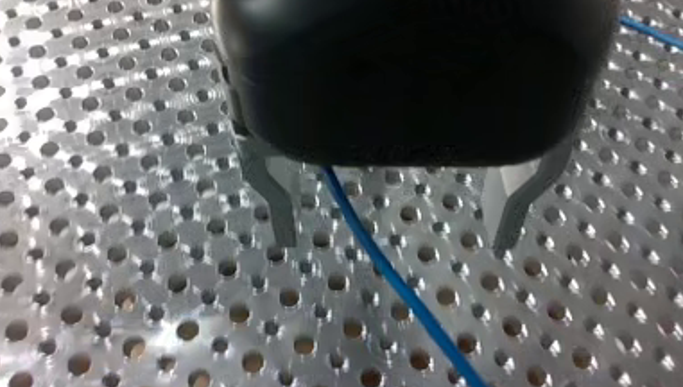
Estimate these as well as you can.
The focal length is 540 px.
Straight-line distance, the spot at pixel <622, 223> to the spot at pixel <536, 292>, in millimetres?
54
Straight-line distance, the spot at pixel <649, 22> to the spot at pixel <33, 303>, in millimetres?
329
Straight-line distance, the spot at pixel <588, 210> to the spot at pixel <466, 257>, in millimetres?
61
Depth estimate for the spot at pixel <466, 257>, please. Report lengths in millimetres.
227
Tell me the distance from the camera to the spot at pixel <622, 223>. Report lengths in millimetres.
236
